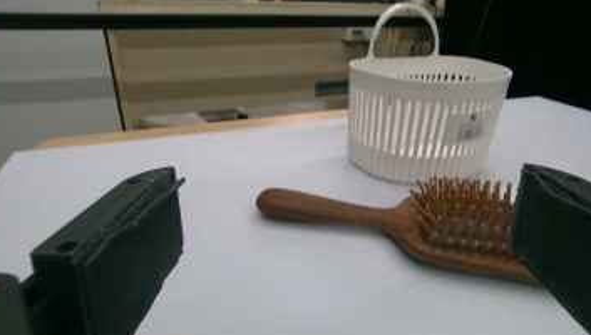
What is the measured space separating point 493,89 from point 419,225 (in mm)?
148

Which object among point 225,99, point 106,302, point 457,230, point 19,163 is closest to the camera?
point 106,302

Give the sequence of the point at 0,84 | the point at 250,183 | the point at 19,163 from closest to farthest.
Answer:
1. the point at 250,183
2. the point at 19,163
3. the point at 0,84

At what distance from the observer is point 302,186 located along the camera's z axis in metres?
0.34

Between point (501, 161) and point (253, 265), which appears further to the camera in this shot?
point (501, 161)

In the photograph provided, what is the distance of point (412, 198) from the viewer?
0.28 meters

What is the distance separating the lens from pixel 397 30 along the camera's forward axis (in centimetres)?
161.8

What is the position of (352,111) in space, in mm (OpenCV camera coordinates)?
(56, -55, 355)

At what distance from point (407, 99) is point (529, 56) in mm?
1235

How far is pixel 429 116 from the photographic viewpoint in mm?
304

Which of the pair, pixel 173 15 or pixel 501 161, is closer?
pixel 501 161

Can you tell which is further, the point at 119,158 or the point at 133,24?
the point at 133,24

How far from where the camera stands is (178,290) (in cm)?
21.9

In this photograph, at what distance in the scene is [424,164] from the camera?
1.071 feet

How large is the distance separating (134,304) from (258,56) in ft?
4.88

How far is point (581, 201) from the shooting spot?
0.232 ft

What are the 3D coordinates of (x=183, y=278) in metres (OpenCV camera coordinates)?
(-0.069, 0.069, 0.228)

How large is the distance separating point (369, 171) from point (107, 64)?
4.001 feet

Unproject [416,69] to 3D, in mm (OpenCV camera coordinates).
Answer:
(138, -112, 407)

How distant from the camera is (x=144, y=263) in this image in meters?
0.07

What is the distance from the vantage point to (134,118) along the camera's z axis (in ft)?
4.62

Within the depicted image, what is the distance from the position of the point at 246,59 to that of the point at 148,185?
1.46 meters

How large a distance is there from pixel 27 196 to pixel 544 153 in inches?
20.89
